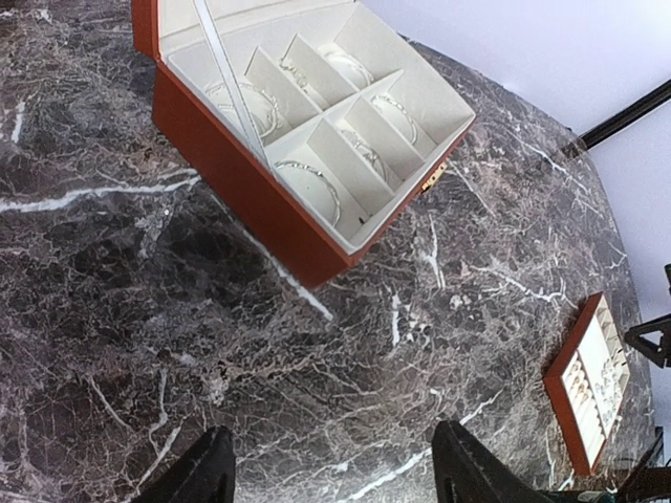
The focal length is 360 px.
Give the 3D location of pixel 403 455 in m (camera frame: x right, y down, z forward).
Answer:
(0.055, 0.146, 0.228)

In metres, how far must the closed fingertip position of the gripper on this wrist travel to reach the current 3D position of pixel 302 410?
0.127

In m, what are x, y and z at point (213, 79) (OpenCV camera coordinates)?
(-0.086, -0.131, 0.241)

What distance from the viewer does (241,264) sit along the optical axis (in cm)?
22.6

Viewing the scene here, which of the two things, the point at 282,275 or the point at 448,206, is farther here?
the point at 448,206

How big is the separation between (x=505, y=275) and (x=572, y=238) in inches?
8.90

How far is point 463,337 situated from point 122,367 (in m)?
0.261

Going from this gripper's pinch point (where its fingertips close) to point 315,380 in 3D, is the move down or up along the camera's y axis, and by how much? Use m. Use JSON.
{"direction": "down", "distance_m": 0.028}

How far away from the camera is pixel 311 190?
0.866 ft

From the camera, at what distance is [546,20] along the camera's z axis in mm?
421

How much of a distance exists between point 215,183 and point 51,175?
0.377ft

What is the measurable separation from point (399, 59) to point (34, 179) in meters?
0.331

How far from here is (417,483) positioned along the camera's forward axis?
224mm

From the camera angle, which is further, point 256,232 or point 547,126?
point 547,126

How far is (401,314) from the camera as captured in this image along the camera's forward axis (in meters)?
0.268

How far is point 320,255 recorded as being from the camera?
0.204m

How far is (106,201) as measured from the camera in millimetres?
198

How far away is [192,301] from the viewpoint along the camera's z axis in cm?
20.4

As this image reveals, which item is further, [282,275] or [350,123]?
[350,123]

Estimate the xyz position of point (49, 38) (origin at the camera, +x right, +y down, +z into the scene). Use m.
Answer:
(-0.239, -0.185, 0.206)

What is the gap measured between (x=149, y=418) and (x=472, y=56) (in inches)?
25.26

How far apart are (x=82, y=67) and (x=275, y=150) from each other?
0.593 ft

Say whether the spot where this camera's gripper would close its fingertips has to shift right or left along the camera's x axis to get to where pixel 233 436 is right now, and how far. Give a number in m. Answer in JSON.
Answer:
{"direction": "left", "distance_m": 0.057}

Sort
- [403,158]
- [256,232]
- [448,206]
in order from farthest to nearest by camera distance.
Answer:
1. [448,206]
2. [403,158]
3. [256,232]

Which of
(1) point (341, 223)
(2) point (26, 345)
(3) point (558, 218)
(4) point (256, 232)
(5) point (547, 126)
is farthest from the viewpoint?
(5) point (547, 126)

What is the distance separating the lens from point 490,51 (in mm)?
498

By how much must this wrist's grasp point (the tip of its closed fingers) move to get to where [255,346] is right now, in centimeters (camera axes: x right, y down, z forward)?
(-4.6, 0.3, 12.0)
